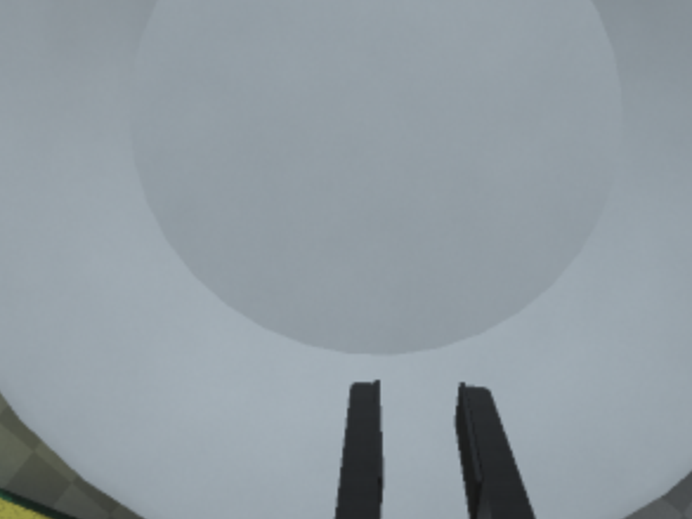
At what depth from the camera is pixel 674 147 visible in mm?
199

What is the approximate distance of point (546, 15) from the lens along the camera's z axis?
0.673 ft

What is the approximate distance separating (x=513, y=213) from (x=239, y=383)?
75mm

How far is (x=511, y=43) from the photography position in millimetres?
204

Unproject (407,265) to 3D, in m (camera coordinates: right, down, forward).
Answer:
(0.014, 0.001, 0.200)

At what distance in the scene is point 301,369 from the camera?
7.68 inches

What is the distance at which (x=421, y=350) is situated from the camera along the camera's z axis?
198mm

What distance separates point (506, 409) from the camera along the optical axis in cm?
19.1

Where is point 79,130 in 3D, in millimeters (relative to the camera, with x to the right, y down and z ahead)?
(-62, -30, 195)

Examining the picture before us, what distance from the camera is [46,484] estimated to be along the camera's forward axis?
0.648 feet

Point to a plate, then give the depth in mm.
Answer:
(379,130), 202 mm

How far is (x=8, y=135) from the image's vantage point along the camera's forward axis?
0.188 metres
